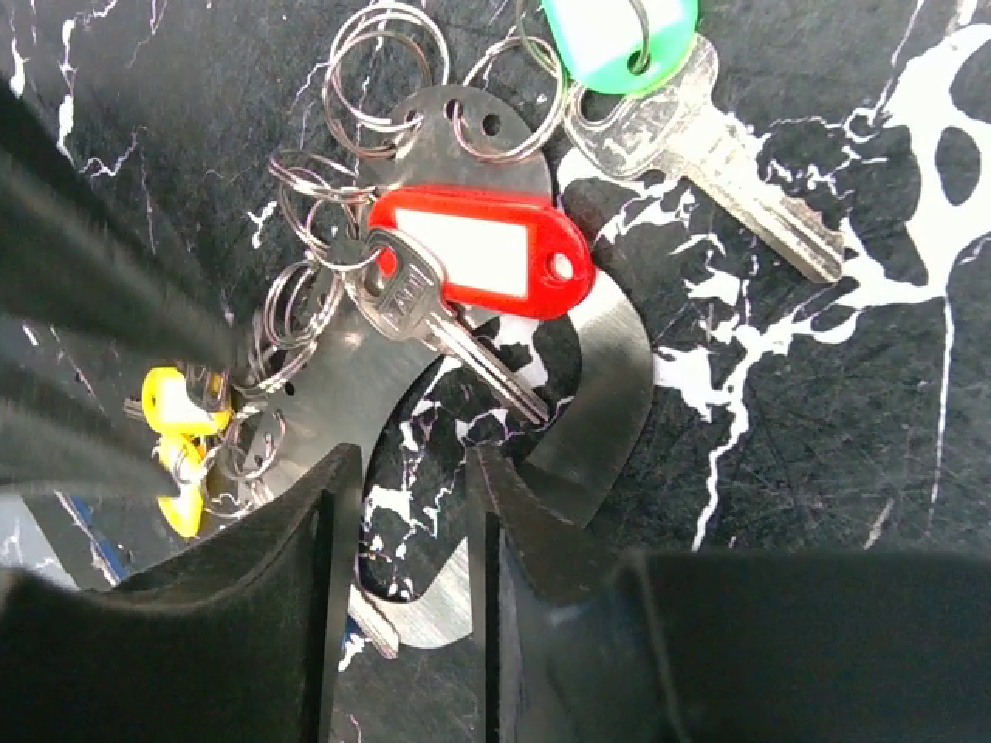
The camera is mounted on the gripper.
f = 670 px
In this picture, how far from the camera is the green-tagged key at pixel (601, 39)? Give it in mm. 106mm
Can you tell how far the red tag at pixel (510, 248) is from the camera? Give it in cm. 12cm
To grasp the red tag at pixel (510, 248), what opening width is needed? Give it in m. 0.02m
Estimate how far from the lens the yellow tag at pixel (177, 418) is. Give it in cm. 22cm
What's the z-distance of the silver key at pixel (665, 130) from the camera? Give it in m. 0.11m
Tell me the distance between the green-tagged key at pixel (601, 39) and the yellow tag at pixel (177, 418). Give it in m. 0.17m
